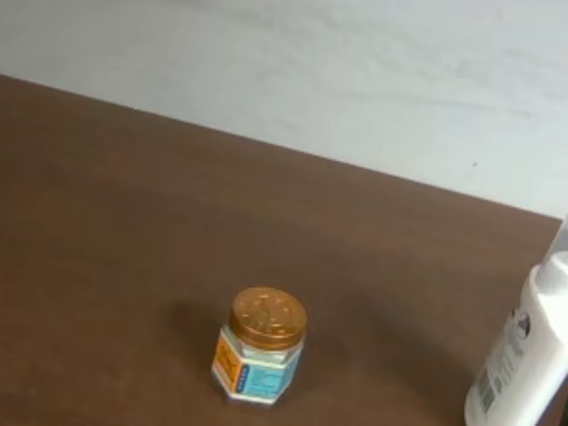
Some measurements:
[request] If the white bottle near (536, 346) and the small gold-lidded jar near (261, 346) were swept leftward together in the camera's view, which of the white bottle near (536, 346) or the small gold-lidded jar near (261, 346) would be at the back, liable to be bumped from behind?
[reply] the white bottle
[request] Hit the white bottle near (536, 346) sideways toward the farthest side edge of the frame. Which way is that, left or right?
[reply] left
